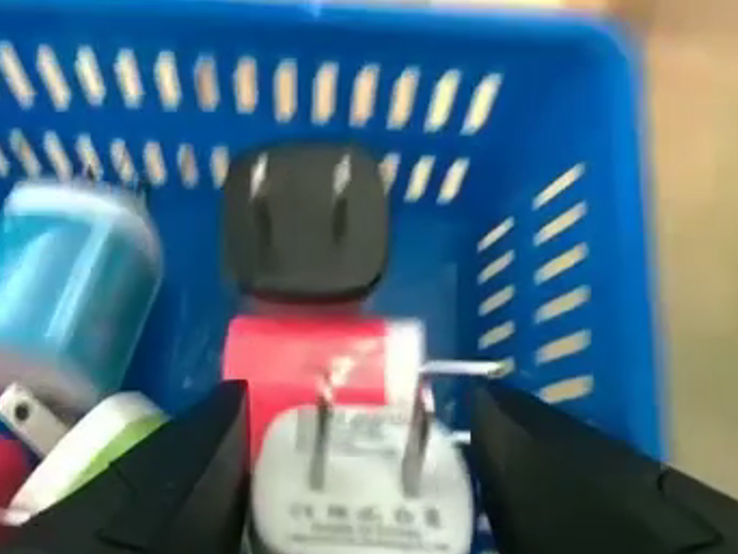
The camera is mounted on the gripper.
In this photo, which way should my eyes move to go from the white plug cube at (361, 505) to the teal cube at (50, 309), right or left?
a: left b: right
a
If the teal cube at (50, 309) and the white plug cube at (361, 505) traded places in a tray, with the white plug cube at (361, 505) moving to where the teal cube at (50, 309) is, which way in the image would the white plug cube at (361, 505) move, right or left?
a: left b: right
a
